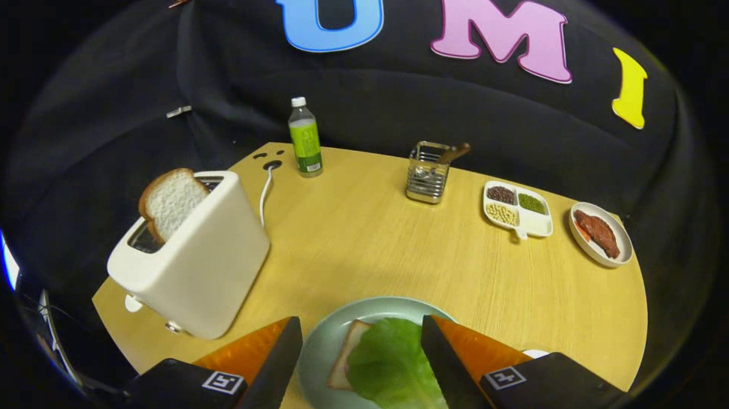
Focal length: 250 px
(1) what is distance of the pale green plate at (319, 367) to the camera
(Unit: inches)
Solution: 8.3 inches
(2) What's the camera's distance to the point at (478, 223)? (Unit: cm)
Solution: 44.1 centimeters
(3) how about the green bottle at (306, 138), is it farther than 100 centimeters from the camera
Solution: no
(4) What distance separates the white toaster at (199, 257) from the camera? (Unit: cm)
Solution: 21.3 centimeters
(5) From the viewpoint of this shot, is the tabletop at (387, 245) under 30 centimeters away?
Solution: no
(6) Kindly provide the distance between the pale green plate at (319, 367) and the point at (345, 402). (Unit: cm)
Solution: 5.7 centimeters
